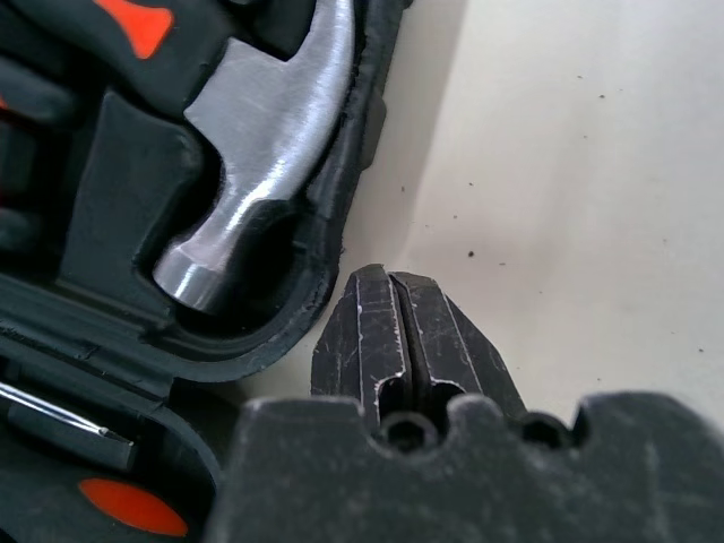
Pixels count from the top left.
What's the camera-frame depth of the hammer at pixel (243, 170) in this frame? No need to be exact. 10cm
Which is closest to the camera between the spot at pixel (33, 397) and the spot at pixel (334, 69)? the spot at pixel (334, 69)
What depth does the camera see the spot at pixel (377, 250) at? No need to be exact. 12cm
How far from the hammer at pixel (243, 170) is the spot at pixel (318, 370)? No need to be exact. 5cm
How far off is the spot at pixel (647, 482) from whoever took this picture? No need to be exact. 4cm
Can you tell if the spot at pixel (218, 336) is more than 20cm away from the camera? no
